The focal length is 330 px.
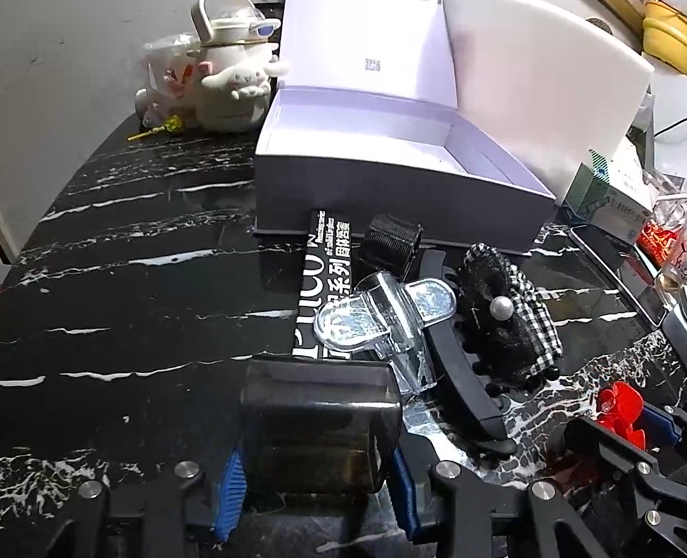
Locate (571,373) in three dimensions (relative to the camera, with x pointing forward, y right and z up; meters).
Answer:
(0.170, 0.147, -0.054)

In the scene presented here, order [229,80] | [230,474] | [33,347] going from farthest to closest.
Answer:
[229,80] > [33,347] > [230,474]

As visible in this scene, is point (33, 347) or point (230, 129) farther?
point (230, 129)

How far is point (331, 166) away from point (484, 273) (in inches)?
4.20

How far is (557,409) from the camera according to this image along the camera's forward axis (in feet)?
0.490

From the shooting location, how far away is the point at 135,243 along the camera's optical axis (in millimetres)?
202

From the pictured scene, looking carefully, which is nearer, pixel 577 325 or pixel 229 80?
pixel 577 325

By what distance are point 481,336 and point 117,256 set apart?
22.9cm

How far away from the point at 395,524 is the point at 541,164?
40.7cm

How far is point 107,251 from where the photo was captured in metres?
0.193

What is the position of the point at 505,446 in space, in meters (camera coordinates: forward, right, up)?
(0.121, 0.074, -0.071)

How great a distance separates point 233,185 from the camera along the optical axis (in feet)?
0.881

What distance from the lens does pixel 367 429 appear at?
8.1 cm

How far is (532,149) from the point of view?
339 millimetres

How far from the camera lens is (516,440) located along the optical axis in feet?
0.441

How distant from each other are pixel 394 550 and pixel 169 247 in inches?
8.52

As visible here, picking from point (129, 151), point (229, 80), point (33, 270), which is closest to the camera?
point (33, 270)

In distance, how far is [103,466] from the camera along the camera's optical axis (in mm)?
96

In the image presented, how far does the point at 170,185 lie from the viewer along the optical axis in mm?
264

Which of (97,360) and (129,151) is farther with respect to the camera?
(129,151)

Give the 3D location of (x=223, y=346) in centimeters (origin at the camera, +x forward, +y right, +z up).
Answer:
(15.2, -5.8, -3.2)

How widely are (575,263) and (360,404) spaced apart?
294mm

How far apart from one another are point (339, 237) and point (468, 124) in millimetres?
272
